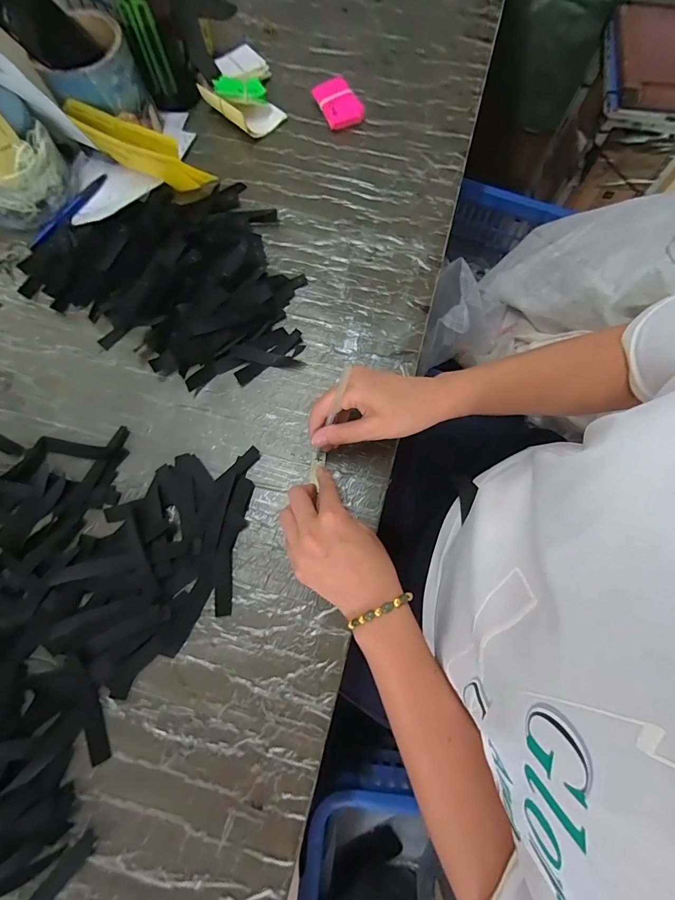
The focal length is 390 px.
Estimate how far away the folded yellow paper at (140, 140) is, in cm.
48.2
